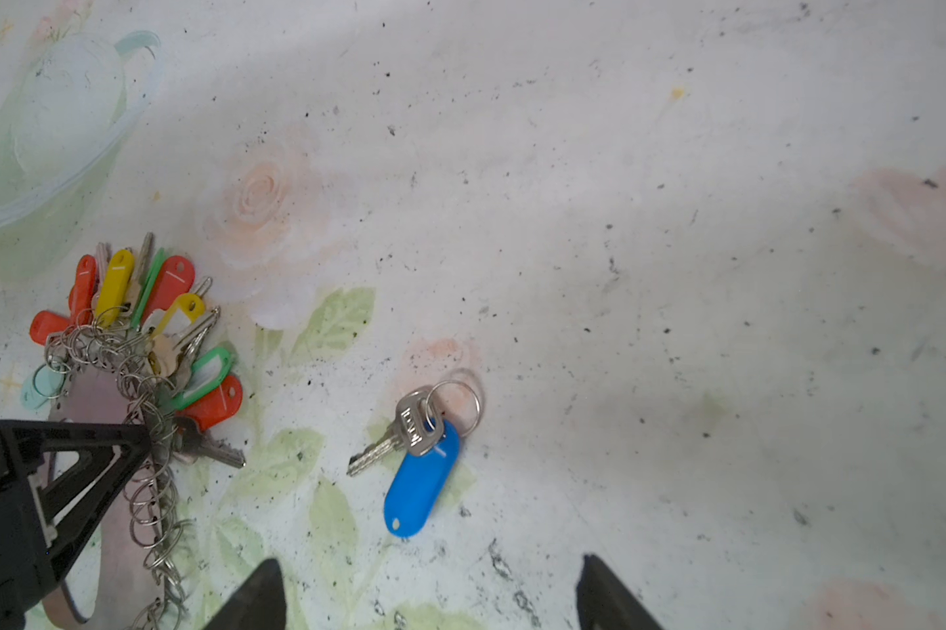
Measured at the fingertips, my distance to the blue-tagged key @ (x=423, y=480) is 0.088 m.
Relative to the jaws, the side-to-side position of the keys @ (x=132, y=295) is 0.182 m to the left.
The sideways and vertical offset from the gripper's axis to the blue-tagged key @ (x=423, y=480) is 0.001 m to the left and 0.046 m down.
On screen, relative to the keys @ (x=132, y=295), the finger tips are lower.
